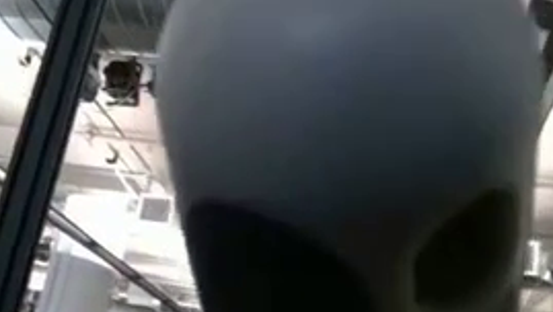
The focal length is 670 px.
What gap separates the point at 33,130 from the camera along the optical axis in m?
0.62

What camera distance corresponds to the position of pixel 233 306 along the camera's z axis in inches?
2.30

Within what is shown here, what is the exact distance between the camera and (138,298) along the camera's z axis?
5.66 meters

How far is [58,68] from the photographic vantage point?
0.65 meters

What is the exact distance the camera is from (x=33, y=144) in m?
0.61

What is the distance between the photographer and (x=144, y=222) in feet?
18.04

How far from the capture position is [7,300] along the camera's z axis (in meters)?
0.54
